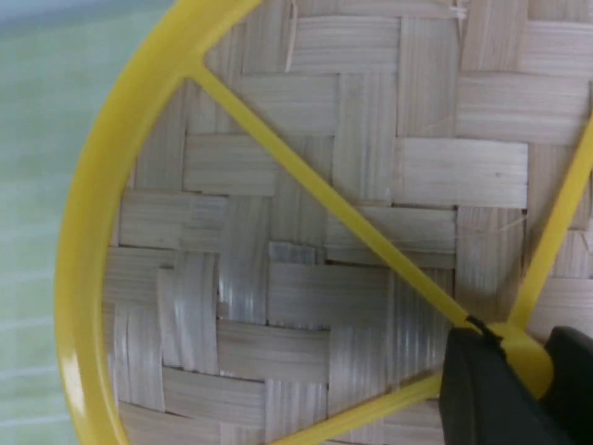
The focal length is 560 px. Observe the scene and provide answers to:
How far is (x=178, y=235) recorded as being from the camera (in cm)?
13.8

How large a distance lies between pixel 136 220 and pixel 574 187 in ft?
0.338

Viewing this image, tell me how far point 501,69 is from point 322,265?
0.059 m

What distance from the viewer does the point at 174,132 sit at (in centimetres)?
13.8

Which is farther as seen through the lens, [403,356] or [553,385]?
[403,356]

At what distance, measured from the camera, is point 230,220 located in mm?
134

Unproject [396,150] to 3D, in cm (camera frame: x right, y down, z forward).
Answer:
(2.3, -1.6, 12.7)

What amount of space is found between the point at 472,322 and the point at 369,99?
2.16 inches

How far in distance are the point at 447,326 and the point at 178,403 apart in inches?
2.71

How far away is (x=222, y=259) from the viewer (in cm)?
13.4

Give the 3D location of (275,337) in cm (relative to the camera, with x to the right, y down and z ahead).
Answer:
(-0.5, 2.7, 13.1)

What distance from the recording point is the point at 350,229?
12.8cm

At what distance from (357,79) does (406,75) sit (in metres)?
0.011

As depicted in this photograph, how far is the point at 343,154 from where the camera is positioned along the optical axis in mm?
129

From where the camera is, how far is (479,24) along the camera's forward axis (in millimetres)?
126

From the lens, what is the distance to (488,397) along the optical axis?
0.296 feet

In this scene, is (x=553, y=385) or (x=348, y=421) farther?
(x=348, y=421)

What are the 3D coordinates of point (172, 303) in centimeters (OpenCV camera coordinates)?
(-3.1, 2.0, 13.7)

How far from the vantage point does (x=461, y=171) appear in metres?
0.125

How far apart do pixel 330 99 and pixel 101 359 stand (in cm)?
8.8

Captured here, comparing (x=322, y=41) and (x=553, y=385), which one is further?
(x=322, y=41)
